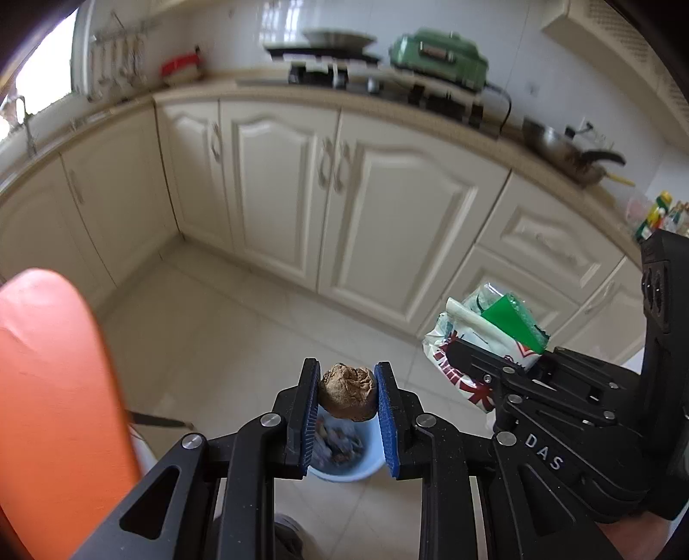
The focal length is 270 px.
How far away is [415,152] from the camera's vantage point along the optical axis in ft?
2.033

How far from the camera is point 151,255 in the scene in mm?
1061

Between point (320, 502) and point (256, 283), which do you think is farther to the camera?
point (256, 283)

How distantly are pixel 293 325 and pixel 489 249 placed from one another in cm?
76.5

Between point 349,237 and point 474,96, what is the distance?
0.625 meters

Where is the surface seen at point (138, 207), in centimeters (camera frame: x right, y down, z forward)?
(-89.0, -40.1, 86.5)

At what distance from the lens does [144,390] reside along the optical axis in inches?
30.23

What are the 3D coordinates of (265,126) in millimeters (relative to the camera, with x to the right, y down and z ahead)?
(-254, -543, 695)

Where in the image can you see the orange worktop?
[51,387]

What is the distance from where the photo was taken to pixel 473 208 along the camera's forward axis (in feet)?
2.194

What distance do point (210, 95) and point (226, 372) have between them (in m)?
0.983

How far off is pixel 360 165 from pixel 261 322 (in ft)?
2.278

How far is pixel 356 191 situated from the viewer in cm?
77.6

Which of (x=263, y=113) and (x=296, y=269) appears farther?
(x=296, y=269)

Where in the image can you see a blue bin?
(340, 452)

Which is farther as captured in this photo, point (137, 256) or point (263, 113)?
point (137, 256)

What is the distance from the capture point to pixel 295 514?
0.648 meters

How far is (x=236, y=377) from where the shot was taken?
0.895 meters

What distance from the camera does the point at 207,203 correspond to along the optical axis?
102.9 centimetres
